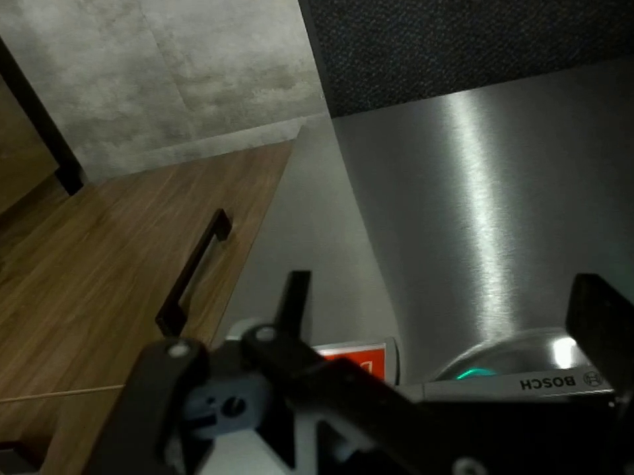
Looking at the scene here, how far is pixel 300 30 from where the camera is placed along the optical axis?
90.3 cm

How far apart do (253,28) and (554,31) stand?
0.546 metres

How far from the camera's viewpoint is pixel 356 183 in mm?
666

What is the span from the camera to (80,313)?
621 millimetres

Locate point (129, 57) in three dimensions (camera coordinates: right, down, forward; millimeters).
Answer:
(-359, -349, 962)

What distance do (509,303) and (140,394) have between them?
36.6 cm

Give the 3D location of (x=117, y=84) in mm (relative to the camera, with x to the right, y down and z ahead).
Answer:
(-395, -305, 997)

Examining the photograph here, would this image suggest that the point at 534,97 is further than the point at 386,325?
Yes

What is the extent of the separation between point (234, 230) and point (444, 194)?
29.4cm

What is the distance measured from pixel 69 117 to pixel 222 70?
0.353 m

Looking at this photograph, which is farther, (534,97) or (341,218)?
(534,97)

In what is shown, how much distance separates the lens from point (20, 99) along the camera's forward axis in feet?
3.133

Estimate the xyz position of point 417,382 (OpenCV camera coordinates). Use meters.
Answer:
(0.076, 0.110, 0.363)

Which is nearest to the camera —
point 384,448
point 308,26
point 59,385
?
point 384,448

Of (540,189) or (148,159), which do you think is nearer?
(540,189)

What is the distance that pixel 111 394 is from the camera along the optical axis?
479mm

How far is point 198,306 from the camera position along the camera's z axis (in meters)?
0.559

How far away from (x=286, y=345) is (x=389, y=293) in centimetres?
35.2

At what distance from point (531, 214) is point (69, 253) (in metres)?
0.670

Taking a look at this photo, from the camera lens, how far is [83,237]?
81.0 centimetres

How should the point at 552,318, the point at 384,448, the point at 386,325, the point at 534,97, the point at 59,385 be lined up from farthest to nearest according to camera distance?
1. the point at 534,97
2. the point at 59,385
3. the point at 386,325
4. the point at 552,318
5. the point at 384,448

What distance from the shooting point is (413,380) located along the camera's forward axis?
0.365 meters

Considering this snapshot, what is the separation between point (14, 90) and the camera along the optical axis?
94.8 centimetres
